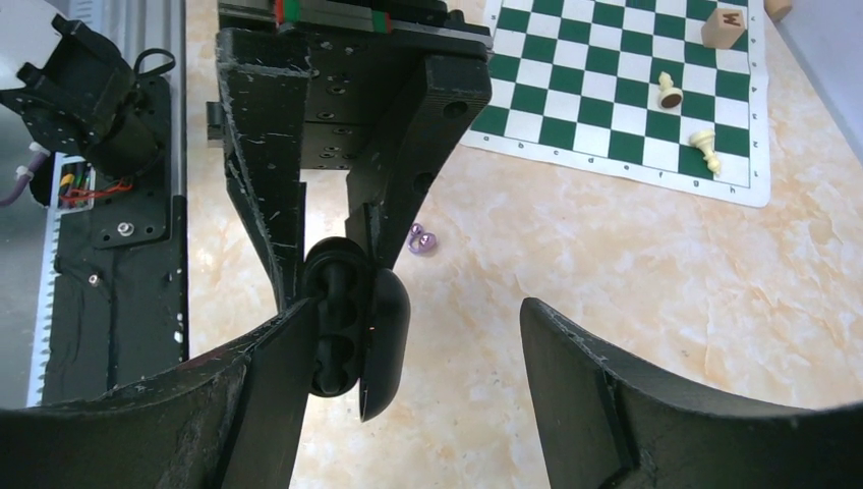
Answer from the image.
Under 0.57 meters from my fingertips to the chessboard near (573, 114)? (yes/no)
yes
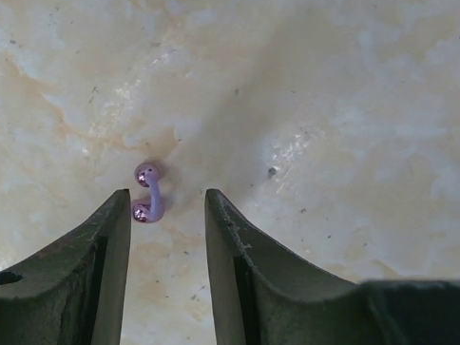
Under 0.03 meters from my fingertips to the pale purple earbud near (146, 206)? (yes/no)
no
